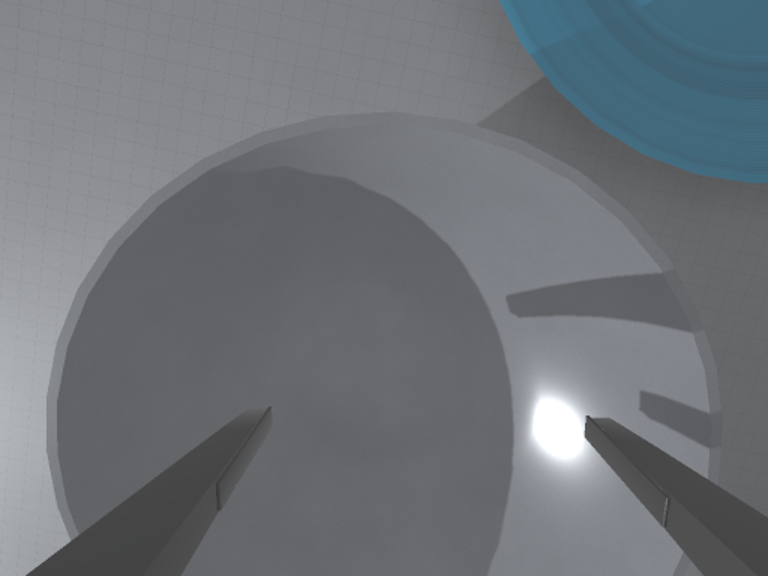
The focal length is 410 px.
With depth held fixed, what translation aligns the gripper with the point at [533, 554]? A rough figure will do.
Answer:
4 cm to the right, 6 cm down
With depth held fixed, what translation aligns the gripper with the point at [242, 498]? A rough figure will do.
Answer:
7 cm to the left, 5 cm down
With depth held fixed, what translation aligns the gripper with the point at [158, 114]? A rough figure will do.
Answer:
10 cm to the left, 10 cm up
remaining end effector advance to the bowl at [387, 357]? A rough figure will do.
Answer:
5 cm
